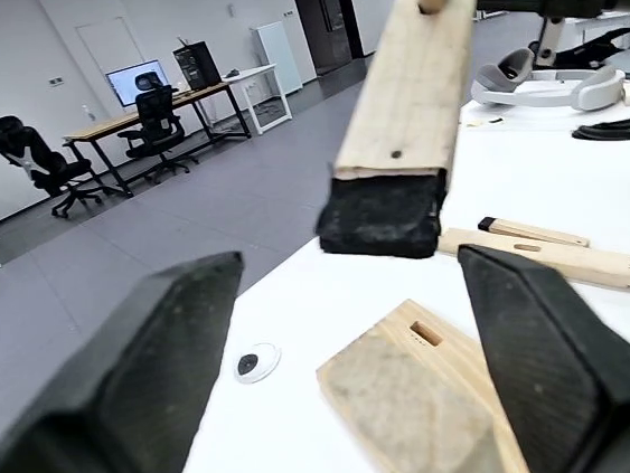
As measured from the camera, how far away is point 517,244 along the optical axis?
0.368 meters

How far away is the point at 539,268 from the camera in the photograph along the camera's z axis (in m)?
0.069

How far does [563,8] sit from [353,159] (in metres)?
0.167

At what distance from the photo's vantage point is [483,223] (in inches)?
16.42

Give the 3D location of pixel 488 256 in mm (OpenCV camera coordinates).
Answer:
(43, 5, 82)

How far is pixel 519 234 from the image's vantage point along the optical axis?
38.7cm

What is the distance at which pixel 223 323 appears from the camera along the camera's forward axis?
88 millimetres

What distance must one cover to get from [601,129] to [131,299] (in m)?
0.706

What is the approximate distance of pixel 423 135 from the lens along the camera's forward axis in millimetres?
113

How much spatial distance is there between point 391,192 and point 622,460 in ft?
0.265

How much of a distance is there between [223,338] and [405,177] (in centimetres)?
7.4

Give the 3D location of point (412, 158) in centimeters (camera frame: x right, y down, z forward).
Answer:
(3.2, -2.5, 11.0)

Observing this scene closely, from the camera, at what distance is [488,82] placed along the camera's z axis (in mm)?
721

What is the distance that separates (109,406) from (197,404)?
2.5cm

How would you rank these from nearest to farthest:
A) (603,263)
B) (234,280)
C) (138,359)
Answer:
(138,359), (234,280), (603,263)

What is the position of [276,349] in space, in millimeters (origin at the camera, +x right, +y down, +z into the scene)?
(-42, 126, 375)

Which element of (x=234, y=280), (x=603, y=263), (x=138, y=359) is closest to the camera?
(x=138, y=359)

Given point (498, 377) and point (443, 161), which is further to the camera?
point (443, 161)

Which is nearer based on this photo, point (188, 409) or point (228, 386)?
point (188, 409)

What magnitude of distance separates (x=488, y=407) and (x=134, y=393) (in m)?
0.242

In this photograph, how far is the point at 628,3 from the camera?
0.169 m

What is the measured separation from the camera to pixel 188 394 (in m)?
0.070

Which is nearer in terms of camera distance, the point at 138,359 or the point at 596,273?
the point at 138,359
